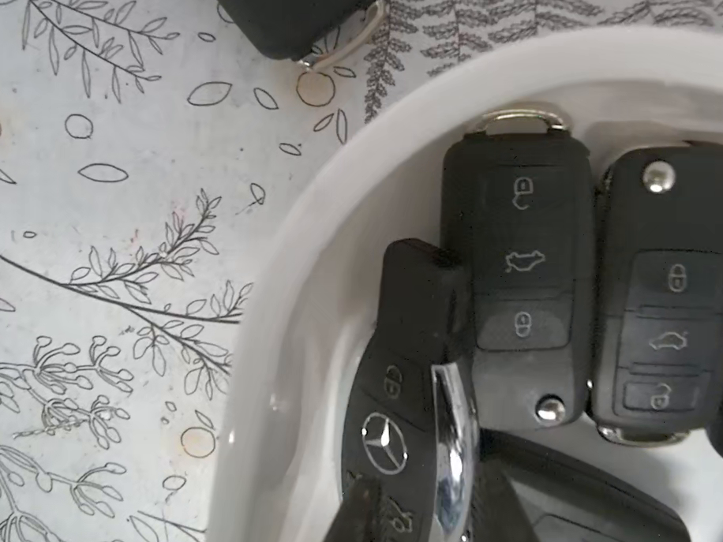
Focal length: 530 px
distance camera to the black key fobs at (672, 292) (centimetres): 11.0
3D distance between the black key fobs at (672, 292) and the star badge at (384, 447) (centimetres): 7.2
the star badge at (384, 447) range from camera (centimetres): 12.9
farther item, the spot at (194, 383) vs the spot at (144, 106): spot at (194, 383)
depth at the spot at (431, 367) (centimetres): 11.7
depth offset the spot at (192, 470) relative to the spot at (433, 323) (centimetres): 4.7
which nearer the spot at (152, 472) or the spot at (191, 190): spot at (191, 190)
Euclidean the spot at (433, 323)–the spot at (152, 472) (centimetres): 9.5
